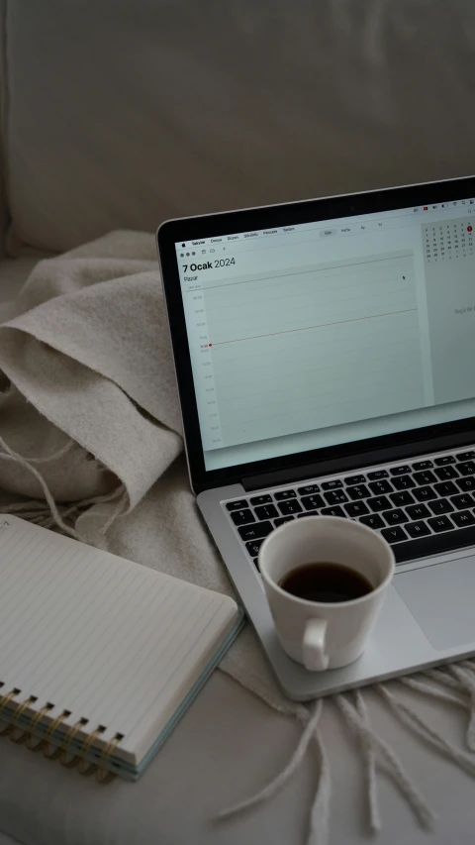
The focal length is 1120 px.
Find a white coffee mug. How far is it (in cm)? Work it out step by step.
Location: (324, 619)
Edge pixels: (322, 669), (328, 516)
Size in pixels = √((328 - 322)² + (669 - 516)²) = 153 px
Physical size ≈ 9.5 cm
Distance = focal length × physical size / size in pixels = 1120 × 9.5 / 153 = 69.5 cm
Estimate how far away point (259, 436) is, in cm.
88.1
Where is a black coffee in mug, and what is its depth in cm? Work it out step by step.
Location: (326, 582)
Edge pixels: (280, 580), (372, 585)
Size in pixels = √((372 - 280)² + (585 - 580)²) = 92 px
Physical size ≈ 5.9 cm
Distance = focal length × physical size / size in pixels = 1120 × 5.9 / 92 = 71.8 cm
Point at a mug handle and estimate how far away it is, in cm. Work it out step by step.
Location: (315, 645)
Edge pixels: (315, 619), (315, 671)
Size in pixels = 671 - 619 = 52 px
Physical size ≈ 3.0 cm
Distance = focal length × physical size / size in pixels = 1120 × 3.0 / 52 = 64.6 cm
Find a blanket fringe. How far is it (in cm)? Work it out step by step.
Location: (369, 766)
Edge pixels: (358, 689), (376, 832)
Size in pixels = √((376 - 358)² + (832 - 689)²) = 144 px
Physical size ≈ 8.6 cm
Distance = focal length × physical size / size in pixels = 1120 × 8.6 / 144 = 66.9 cm
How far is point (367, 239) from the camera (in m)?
0.872
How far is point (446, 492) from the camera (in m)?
0.858
